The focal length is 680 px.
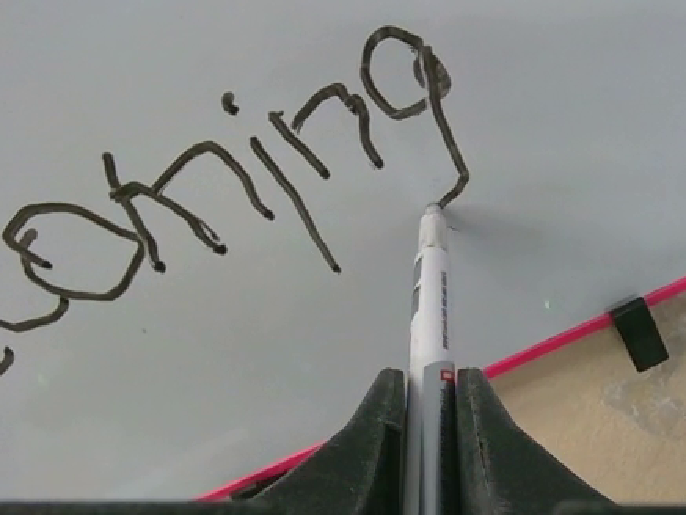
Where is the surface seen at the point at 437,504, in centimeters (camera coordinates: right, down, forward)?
(1.4, 3.8, 10.1)

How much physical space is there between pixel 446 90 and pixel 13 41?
10.5cm

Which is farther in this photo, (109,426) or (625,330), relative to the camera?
(109,426)

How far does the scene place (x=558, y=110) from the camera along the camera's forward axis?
0.189 m

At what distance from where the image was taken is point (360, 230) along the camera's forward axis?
8.25 inches

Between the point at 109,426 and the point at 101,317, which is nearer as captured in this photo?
the point at 101,317

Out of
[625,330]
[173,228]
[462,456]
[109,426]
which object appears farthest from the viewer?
[109,426]

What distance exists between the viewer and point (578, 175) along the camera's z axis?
0.656 feet

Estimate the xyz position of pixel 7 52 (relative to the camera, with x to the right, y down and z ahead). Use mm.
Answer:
(-78, -48, 177)

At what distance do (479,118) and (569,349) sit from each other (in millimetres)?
118

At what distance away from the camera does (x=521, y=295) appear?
224 millimetres

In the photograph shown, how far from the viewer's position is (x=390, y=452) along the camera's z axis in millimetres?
95

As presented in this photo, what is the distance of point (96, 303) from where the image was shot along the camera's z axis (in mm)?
224

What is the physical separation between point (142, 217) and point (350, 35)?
79 mm

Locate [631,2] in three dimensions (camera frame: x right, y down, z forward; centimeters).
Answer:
(7.5, -6.6, 17.3)

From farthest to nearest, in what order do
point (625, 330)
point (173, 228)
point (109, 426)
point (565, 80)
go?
1. point (109, 426)
2. point (625, 330)
3. point (173, 228)
4. point (565, 80)

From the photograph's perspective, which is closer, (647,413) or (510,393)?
(647,413)

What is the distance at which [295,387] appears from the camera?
0.810 ft

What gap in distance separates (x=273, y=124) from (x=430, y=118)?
43 mm

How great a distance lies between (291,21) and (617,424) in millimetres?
187

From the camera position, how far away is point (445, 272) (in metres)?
0.182

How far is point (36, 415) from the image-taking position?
0.255m

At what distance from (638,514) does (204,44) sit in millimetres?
166
